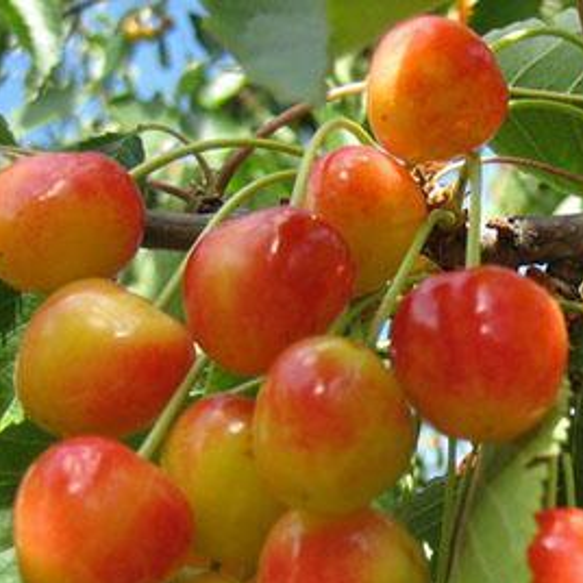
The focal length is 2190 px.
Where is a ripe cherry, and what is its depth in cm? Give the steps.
Pixel: (220, 481)
Edges: (203, 399), (242, 577)
Size in pixels = sqrt((242 - 203)^2 + (577 - 399)^2) = 182 px
Real size: about 2.3 cm
Distance = focal length * real size / size in pixels = 2190 * 2.3 / 182 = 27.7 cm
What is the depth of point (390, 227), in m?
0.295
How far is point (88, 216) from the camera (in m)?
0.292
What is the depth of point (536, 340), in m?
0.259
